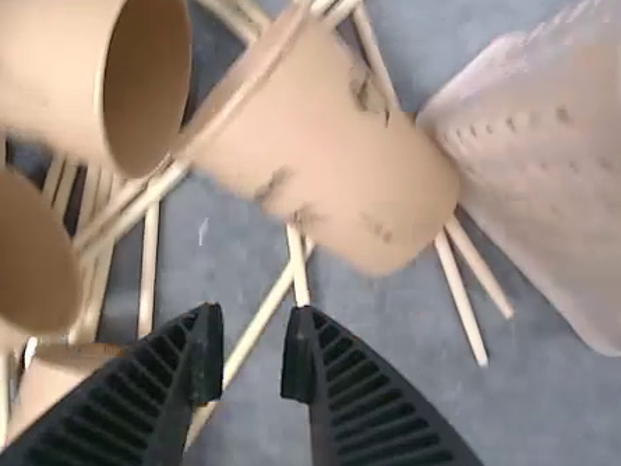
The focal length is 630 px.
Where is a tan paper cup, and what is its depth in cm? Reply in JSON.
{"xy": [295, 131], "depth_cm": 19.8}
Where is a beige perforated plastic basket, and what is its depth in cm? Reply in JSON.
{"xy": [571, 126], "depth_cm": 14.4}
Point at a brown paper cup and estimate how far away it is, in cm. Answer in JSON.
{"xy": [74, 63], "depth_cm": 19.0}
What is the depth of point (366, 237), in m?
0.220
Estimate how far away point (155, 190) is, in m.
0.268
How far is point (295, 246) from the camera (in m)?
0.272
